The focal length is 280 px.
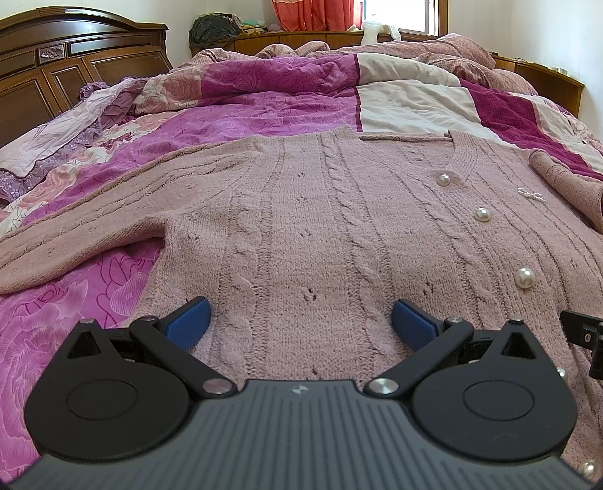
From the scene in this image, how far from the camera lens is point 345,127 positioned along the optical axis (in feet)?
1.135

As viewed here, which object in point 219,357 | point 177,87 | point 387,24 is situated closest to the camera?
point 219,357

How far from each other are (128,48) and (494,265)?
1830 millimetres

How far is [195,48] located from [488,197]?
99.40 inches

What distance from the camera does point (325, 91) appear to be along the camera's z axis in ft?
2.020

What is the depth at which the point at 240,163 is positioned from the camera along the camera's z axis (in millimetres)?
267

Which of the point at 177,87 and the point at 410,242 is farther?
the point at 177,87

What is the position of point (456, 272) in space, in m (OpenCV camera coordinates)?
(0.089, 0.020, 0.145)

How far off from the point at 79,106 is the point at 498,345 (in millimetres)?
846

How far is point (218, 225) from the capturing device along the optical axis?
18.7 centimetres

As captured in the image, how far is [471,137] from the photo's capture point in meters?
0.324

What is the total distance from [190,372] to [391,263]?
12.3 cm

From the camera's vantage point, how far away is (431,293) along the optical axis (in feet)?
0.446

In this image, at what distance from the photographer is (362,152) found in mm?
299

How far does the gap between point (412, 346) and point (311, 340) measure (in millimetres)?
44

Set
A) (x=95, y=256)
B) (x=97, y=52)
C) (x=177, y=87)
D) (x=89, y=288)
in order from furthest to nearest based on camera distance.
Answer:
(x=97, y=52) > (x=177, y=87) > (x=95, y=256) > (x=89, y=288)

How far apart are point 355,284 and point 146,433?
121 millimetres

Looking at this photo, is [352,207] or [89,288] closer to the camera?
[89,288]

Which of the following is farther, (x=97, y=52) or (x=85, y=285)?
(x=97, y=52)

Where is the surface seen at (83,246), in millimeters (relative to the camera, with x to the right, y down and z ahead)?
(-170, 7, 170)

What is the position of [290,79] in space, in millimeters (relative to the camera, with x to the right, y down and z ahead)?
(-28, -361, 575)

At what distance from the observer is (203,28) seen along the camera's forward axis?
179.0 centimetres

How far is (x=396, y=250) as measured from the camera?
164 mm
